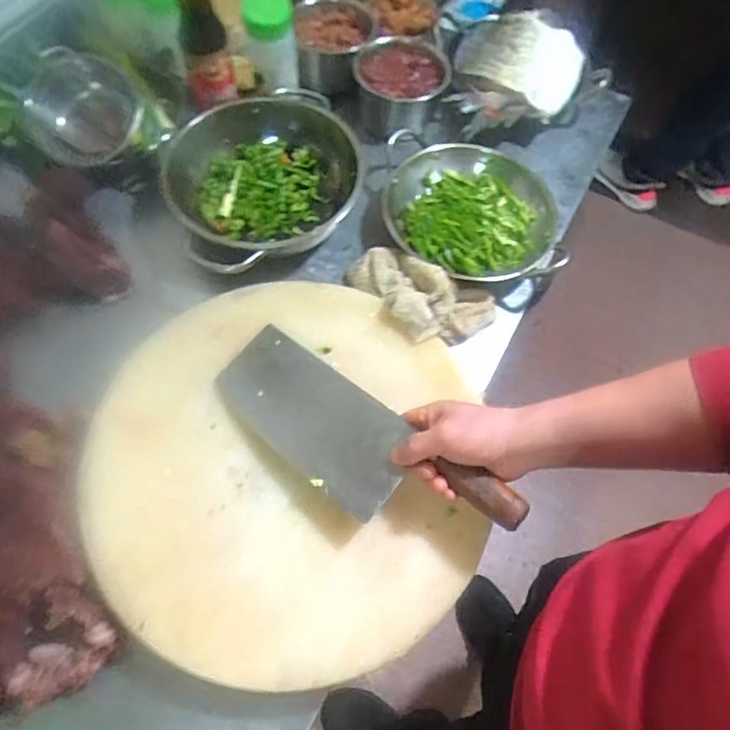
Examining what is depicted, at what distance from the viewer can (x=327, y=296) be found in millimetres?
670

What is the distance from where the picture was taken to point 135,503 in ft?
1.826

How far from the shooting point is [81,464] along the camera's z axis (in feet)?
1.863

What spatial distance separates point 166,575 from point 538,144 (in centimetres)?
79.4

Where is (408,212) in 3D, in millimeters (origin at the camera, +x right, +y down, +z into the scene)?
(58, -203, 750)

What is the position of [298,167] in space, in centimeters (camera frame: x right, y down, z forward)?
(-9.5, -27.9, 80.1)

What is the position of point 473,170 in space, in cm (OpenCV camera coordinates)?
(15.3, -27.6, 80.0)

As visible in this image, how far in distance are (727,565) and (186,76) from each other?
817 mm

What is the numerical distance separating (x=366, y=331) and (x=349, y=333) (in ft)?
0.068

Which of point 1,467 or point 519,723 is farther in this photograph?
point 1,467

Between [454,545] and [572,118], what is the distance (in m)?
0.721

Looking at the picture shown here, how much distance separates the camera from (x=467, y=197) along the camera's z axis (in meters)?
0.778

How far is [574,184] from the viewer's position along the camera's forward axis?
0.860m

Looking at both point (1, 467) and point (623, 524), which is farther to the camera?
point (623, 524)

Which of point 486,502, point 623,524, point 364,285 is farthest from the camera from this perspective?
point 623,524

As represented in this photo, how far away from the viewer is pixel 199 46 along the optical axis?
74.4 cm

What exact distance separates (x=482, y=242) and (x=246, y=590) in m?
0.511

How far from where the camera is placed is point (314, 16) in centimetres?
83.7

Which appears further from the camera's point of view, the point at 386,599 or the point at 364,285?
the point at 364,285

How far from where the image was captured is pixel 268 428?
22.91 inches

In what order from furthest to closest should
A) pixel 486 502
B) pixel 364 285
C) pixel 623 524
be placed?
pixel 623 524, pixel 364 285, pixel 486 502

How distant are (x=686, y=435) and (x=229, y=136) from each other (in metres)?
0.677

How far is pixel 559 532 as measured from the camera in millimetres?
1308
